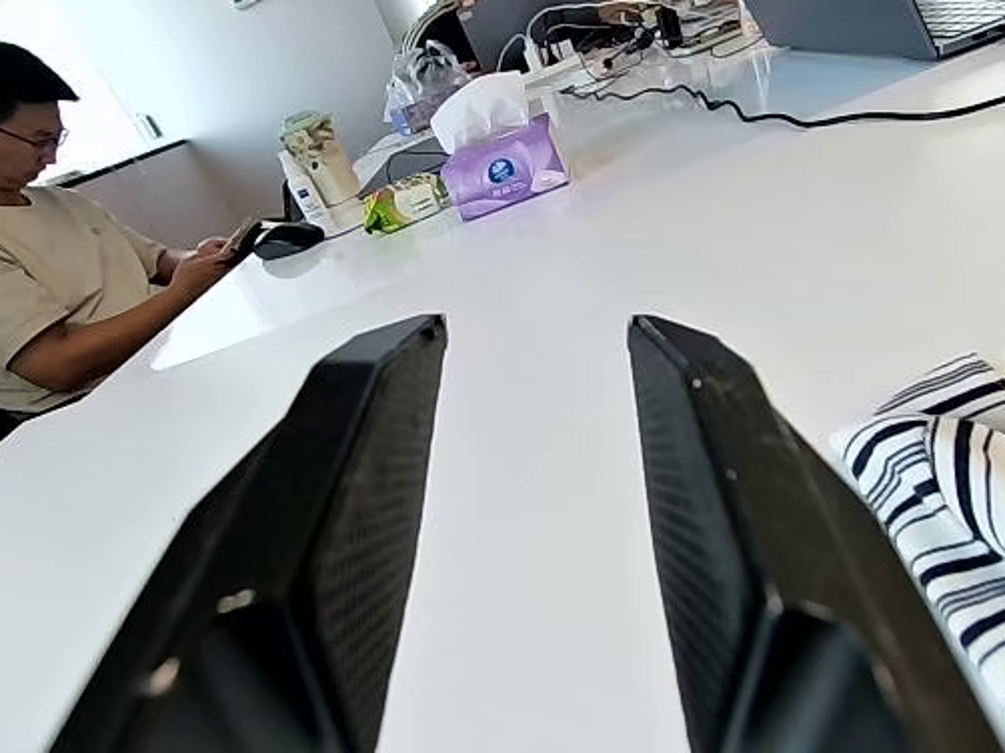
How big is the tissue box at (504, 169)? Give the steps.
True size ≈ 11.5 cm
Opposite edges: (450, 191), (556, 149)
Size in pixels = √((556 − 450)² + (191 − 149)²) = 114 px
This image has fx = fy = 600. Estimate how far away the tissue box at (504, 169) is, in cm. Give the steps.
Distance = focal length × true size ÷ size in pixels = 600 × 11.5 ÷ 114 = 60.5 cm
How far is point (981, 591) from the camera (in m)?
0.143
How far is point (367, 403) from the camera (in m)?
0.069
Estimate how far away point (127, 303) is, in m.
1.098
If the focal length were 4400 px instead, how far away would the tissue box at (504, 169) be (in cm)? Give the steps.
Distance = focal length × true size ÷ size in pixels = 4400 × 11.5 ÷ 114 = 443.9 cm
